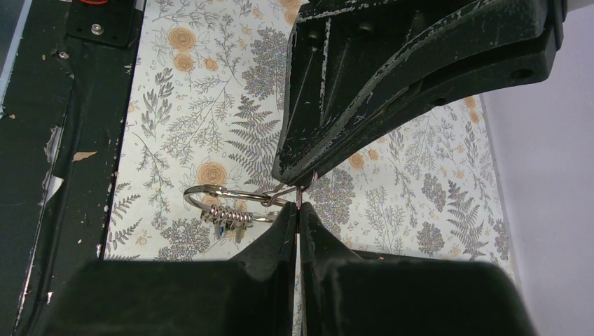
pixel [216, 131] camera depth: 0.434 m
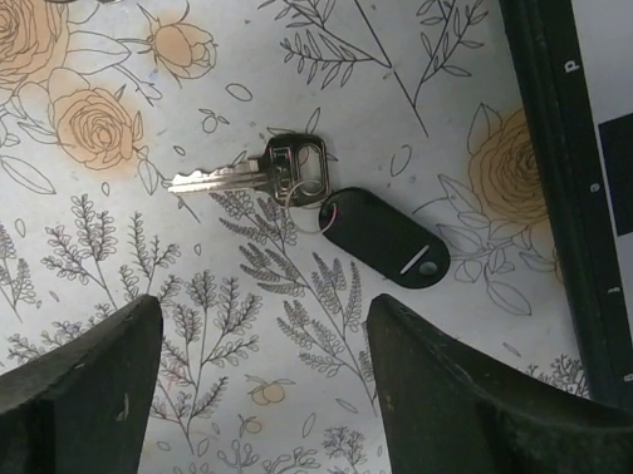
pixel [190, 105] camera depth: 0.167 m
